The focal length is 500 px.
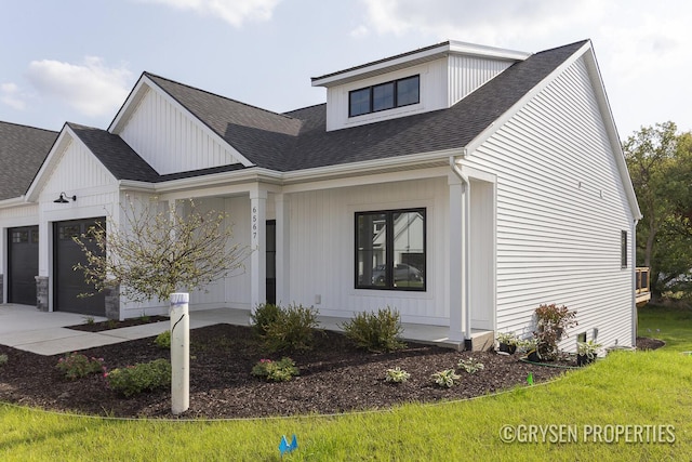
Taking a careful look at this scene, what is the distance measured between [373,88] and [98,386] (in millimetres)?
8269

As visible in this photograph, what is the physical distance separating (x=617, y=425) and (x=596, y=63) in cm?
1058

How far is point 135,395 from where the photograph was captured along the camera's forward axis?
17.5ft

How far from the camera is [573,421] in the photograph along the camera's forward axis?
434 centimetres

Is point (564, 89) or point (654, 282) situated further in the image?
point (654, 282)

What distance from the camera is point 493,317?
28.1 ft

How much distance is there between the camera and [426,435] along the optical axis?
401 cm

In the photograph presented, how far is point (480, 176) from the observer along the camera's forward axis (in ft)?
27.2

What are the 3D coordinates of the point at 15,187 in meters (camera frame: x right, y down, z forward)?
(-10.43, -1.37, 15.79)

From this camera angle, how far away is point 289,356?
7.29 m

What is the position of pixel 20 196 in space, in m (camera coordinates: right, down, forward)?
(-9.69, -1.03, 14.87)

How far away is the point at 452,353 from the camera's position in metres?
7.36

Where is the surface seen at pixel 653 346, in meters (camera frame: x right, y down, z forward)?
(10.16, 3.82, 16.52)

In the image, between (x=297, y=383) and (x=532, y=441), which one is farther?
(x=297, y=383)

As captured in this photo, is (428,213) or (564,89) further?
(564,89)

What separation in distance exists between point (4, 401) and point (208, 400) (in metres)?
2.18

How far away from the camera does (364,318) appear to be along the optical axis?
7.66m

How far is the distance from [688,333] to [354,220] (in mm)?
16424

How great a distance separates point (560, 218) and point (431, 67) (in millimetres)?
4408

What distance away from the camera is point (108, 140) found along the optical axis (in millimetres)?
12078

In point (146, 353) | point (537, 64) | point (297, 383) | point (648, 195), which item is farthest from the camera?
point (648, 195)

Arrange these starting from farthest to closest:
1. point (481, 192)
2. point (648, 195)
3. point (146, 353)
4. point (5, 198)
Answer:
point (648, 195)
point (5, 198)
point (481, 192)
point (146, 353)

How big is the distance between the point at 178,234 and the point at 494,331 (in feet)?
17.5
